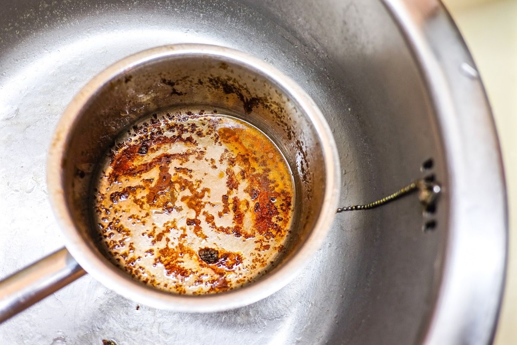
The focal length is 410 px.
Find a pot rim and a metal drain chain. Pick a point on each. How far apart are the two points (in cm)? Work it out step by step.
Pot rim: pixel (167, 298), depth ≈ 21.3 cm
Metal drain chain: pixel (415, 186), depth ≈ 23.3 cm
Offset in the image plane ≈ 14.9 cm
Depth offset = 23.3 - 21.3 = 2.0 cm
Straight-line distance = √(offset in the image plane² + depth offset²) = √(14.9² + 2.0²) = 15.0 cm
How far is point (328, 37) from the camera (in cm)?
28.6
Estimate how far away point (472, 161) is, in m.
0.21
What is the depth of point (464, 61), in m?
0.22
